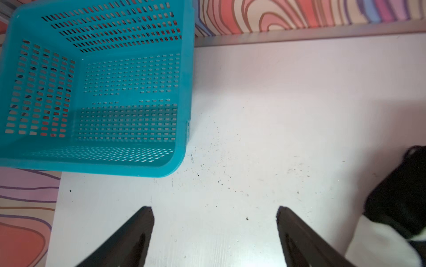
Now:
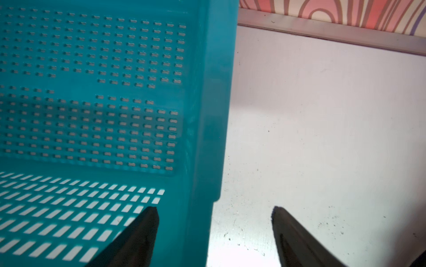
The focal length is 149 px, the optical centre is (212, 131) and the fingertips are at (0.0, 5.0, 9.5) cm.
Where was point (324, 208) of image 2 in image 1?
[290, 157]
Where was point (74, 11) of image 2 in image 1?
[128, 58]
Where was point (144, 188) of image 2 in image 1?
[165, 149]
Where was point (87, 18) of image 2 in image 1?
[134, 60]
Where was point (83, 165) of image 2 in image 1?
[132, 142]
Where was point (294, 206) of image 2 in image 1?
[267, 157]
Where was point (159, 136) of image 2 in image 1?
[174, 119]
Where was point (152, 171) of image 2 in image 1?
[170, 141]
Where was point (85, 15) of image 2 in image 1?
[134, 59]
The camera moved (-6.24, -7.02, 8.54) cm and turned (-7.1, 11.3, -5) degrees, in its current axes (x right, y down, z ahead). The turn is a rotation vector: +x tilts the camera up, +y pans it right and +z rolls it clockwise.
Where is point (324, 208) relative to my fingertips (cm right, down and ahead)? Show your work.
In image 1: (290, 157)
Lens distortion: small
With the camera's turn undone = (290, 157) rotated by (7.1, -11.3, 5) degrees = (253, 142)
Parallax in x = 253 - 324 = -71 px
Pixels from centre = 253 - 212 = 41 px
Depth = (focal length × move right - pixels from centre × move ahead) / parallax = (149 × (-6.24) - 41 × 8.54) / (-71) = (-929.76 - 350.14) / (-71) = -1279.9 / (-71) = 18.0 cm
Right of the camera ≈ 13.5 cm
Down from the camera ≈ 8.7 cm
From the fingertips = (right, down, depth) - fingertips = (13.5, 8.7, 18.0) - (0.0, 5.0, 9.5) = (13.5, 3.7, 8.5) cm
Would the fingertips close on that exact spot? no
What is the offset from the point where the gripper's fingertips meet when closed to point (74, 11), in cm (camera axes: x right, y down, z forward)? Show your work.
In image 1: (128, 58)
Lens distortion: small, but non-square pixels can throw off triangulation
Estimated depth ≈ 18.0 cm
Right of the camera ≈ -16.8 cm
Down from the camera ≈ -13.5 cm
From the fingertips = (right, down, depth) - fingertips = (-16.8, -13.5, 18.0) - (0.0, 5.0, 9.5) = (-16.8, -18.5, 8.5) cm
Would the fingertips close on that exact spot? no
